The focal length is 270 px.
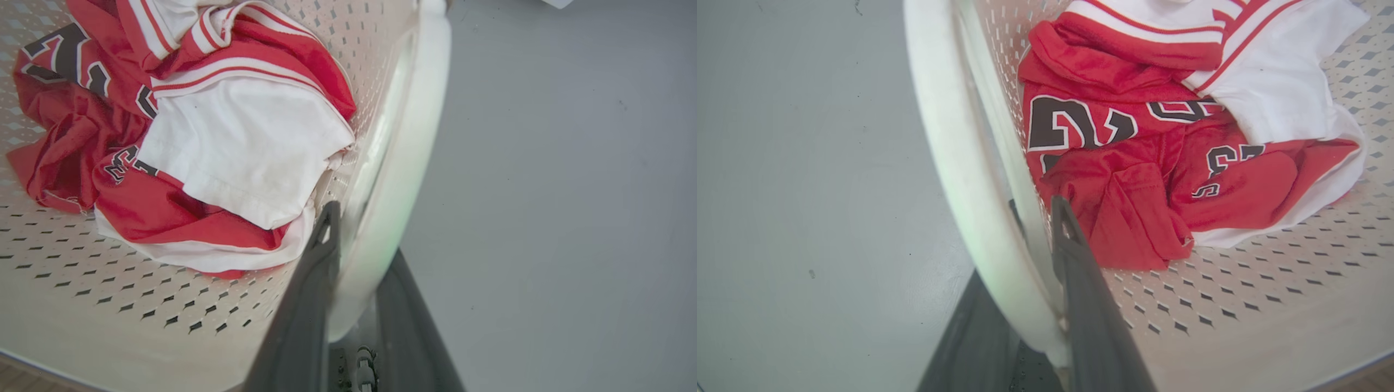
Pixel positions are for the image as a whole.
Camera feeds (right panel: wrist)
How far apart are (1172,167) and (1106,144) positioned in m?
0.056

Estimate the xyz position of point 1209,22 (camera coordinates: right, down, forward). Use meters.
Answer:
(0.117, -0.118, 0.186)

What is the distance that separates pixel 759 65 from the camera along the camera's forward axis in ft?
1.241

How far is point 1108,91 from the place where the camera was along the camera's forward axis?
0.205 meters

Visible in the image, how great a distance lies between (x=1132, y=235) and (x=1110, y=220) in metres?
0.020

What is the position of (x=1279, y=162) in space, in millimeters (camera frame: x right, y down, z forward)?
(171, -18, 190)

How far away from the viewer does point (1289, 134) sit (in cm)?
18.3

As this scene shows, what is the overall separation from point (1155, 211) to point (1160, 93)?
91 millimetres

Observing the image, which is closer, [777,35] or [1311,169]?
[1311,169]

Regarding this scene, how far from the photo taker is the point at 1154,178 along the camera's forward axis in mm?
207

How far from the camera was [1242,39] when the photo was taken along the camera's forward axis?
186mm

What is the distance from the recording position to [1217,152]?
19.4 cm

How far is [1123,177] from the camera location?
0.705 ft

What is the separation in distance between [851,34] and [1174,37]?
0.440 metres

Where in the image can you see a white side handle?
(954, 164)

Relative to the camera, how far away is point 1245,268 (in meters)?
0.179

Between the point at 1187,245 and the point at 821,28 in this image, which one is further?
the point at 821,28
